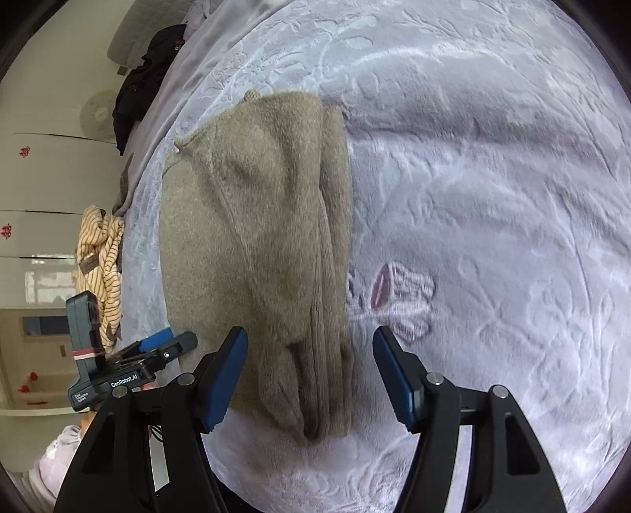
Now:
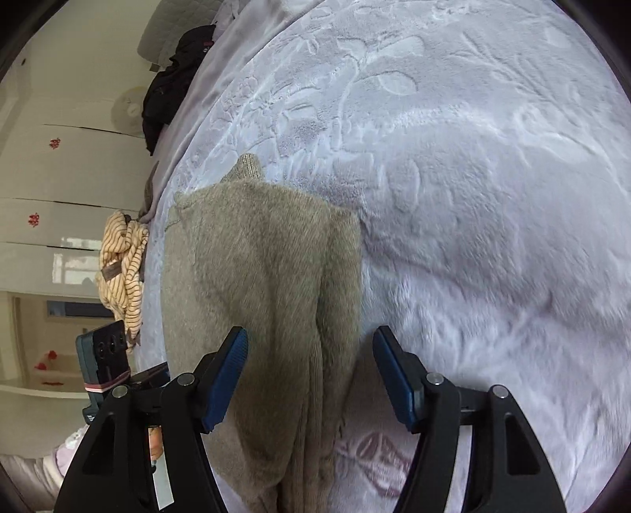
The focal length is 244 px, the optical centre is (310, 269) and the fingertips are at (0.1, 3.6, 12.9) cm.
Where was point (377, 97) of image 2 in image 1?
[346, 51]
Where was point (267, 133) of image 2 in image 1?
[261, 85]
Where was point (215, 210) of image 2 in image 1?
[230, 121]
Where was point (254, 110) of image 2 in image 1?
[247, 73]
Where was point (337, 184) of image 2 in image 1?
[324, 94]
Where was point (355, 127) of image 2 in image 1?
[332, 68]
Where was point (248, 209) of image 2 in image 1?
[261, 112]
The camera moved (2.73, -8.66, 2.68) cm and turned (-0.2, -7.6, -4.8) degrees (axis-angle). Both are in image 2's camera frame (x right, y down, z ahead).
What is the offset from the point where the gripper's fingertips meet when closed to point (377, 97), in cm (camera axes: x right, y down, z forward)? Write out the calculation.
Match in image 1: (346, 51)
Lens distortion: too large to triangulate
Depth: about 11.0 cm
Right of the camera: about 3.9 cm
Down from the camera: about -9.9 cm
From the fingertips = (right, down, depth) - fingertips = (3.9, -9.9, 11.0) - (0.1, 3.6, 12.9) = (3.8, -13.5, -1.9) cm
Between the fingers? no
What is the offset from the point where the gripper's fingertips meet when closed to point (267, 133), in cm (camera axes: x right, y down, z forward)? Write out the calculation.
Match in image 1: (261, 85)
Lens distortion: too large to triangulate
Depth: about 17.4 cm
Right of the camera: about -3.5 cm
Down from the camera: about -11.1 cm
From the fingertips = (right, down, depth) - fingertips = (-3.5, -11.1, 17.4) - (0.1, 3.6, 12.9) = (-3.6, -14.7, 4.5) cm
Between the fingers? no
